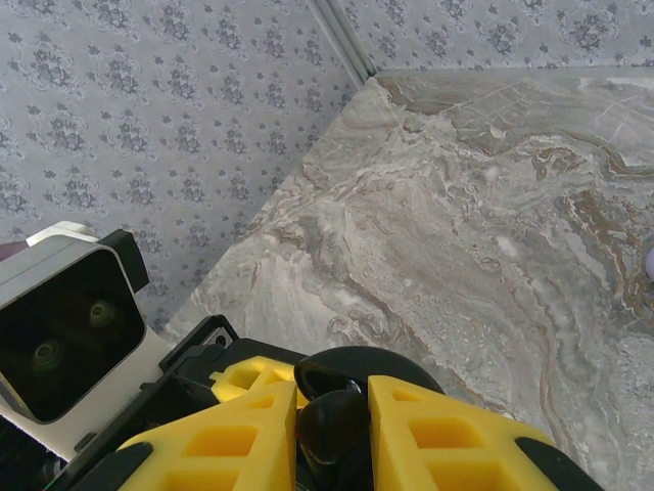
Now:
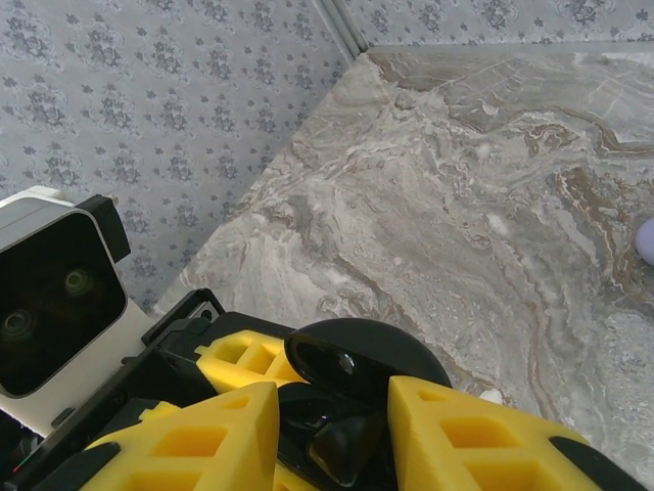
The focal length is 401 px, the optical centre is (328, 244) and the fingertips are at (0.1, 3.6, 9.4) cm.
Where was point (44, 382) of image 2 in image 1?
[69, 408]
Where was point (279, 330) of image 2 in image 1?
[290, 356]
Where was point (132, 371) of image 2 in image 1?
[150, 397]
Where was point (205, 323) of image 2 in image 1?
[220, 350]
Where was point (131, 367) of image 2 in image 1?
[149, 393]
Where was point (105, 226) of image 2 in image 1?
[126, 258]
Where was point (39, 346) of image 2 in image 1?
[64, 373]
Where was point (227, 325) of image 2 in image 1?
[240, 352]
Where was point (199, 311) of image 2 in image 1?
[214, 337]
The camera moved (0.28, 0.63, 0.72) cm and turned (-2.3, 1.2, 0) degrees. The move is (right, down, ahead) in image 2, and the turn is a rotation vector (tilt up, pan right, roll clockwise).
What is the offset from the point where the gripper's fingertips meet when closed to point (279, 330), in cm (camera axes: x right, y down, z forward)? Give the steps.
Same point in image 1: (290, 356)
Lens distortion: small
Corrected for the turn = (290, 356) rotated by (2.3, -1.2, 0) degrees = (282, 339)
Shift in y = 339 - 330 = 9 px, too small to triangulate
Depth by eye ≈ 14.2 cm
Right of the camera = (x - centre x) · depth / focal length = (279 - 328) · 14.2 / 401 = -1.7 cm
Down from the camera = (y - centre y) · depth / focal length = (330 - 244) · 14.2 / 401 = 3.0 cm
From the fingertips = (right, down, depth) - fingertips = (-1.7, 3.0, 14.2) - (0.1, 3.6, 9.4) = (-1.8, -0.6, 4.8) cm
If I closed now, would that point be between the fingertips? no
